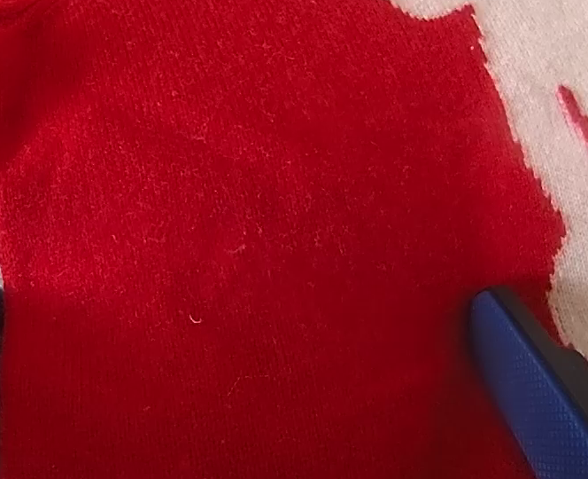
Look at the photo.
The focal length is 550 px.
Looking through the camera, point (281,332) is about 9.3 cm away.
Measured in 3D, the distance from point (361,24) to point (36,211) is 8.6 cm.
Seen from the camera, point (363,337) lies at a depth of 9.4 cm.
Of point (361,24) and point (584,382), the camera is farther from point (361,24).
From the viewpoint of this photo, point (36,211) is 9.8 cm away.
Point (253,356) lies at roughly 9.1 cm from the camera.
